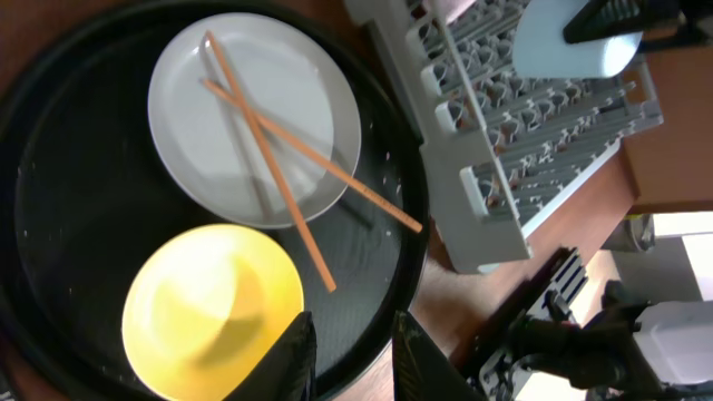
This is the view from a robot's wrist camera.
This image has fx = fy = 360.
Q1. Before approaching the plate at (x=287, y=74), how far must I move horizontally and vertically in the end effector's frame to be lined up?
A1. 7 centimetres to the left; 3 centimetres up.

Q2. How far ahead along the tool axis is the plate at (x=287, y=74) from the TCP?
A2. 30 centimetres.

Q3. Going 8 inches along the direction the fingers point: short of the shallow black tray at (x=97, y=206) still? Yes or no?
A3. No.

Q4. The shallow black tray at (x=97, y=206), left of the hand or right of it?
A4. Left.

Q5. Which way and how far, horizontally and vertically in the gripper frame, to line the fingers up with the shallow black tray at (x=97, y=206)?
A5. 19 centimetres to the left; 4 centimetres down.

